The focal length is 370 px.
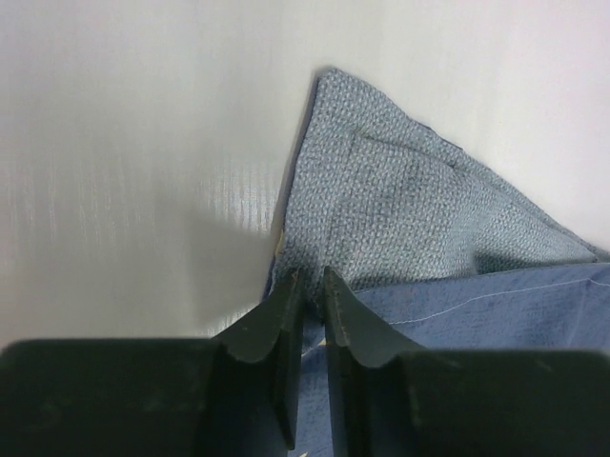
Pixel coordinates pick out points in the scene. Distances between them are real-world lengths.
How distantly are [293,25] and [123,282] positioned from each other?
103mm

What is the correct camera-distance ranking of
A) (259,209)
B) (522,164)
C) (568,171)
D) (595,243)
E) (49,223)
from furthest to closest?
(595,243) > (568,171) > (522,164) > (259,209) > (49,223)

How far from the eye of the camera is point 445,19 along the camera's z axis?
0.160 metres

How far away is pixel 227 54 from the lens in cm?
11.9

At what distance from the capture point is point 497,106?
0.189 m

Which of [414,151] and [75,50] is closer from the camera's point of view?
[75,50]

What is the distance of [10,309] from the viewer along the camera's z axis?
10.4 centimetres

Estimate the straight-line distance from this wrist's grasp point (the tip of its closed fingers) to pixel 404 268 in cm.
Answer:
4.1

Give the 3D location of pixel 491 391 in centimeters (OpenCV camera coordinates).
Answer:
(1.5, 1.4, 3.1)

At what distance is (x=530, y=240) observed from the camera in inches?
8.07

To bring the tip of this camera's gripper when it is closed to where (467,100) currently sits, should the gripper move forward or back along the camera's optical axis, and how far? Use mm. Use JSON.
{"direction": "forward", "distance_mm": 28}

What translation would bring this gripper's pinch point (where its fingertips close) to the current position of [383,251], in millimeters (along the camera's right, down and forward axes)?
(29, -10, 2)

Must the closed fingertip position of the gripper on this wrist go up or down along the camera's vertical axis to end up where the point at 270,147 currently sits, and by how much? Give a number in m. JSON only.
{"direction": "up", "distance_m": 0.049}

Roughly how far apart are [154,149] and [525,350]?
0.112 metres

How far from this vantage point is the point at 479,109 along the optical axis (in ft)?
0.602

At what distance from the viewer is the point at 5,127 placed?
0.096 m

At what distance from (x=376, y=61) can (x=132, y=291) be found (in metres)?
0.124

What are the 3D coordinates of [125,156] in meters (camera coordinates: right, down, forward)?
(-0.056, -0.022, 0.111)

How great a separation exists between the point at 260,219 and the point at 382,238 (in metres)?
0.049

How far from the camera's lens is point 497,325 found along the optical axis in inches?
8.31

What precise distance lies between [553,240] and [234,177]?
19.2 cm

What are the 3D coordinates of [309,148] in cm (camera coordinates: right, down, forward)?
(0.0, -3.0, 13.6)

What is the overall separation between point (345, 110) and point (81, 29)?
0.086m

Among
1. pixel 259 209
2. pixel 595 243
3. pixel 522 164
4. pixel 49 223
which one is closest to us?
pixel 49 223

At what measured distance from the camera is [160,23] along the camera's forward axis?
10.8 cm

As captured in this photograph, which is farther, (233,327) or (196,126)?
(196,126)

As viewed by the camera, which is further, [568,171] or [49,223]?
[568,171]
